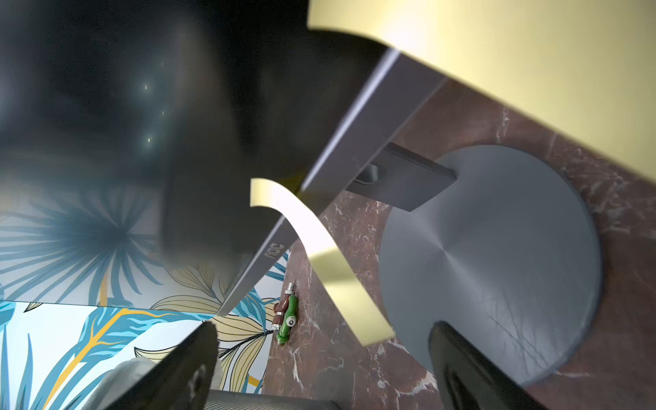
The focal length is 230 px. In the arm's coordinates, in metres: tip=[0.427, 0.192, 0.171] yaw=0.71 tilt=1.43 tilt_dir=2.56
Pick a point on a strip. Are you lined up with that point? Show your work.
Strip: at (358, 309)
Where the gripper would land, going straight down: (536, 374)
Gap right in the image ≈ 0.022 m (as if seen from straight overhead; perspective puts the point's pixel left of the landing spot)
Gap up in the image ≈ 0.001 m
Image right, in the arm's axes = (cos(yaw), sin(yaw)) = (cos(0.71), sin(0.71)) = (0.758, 0.652)
Image up, in the arm's axes = (-sin(yaw), cos(yaw)) = (-0.652, 0.758)
Move = gap right · image right + gap up · image up = 0.022 · (0.758, 0.652) + 0.001 · (-0.652, 0.758) = (0.016, 0.015) m
Target = tip + move = (0.427, 0.192) + (0.016, 0.015) = (0.443, 0.207) m
Length of the move = √(0.016² + 0.015²) = 0.022 m
Lined up (within 0.02 m)? 0.022 ≥ 0.02, so no
